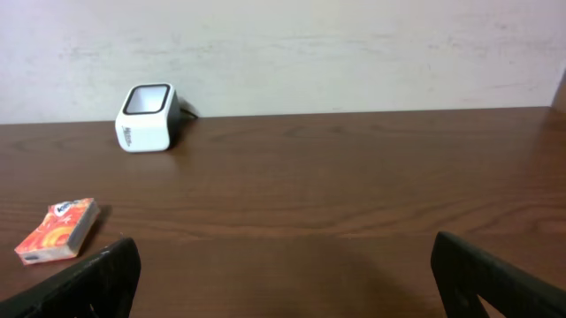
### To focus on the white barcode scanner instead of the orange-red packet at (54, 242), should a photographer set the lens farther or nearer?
farther

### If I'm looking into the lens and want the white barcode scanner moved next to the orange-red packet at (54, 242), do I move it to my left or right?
right

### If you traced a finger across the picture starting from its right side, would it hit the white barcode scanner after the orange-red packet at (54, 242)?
no

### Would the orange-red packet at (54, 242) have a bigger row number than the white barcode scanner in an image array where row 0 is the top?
yes

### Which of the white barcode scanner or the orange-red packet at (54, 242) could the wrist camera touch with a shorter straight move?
the orange-red packet

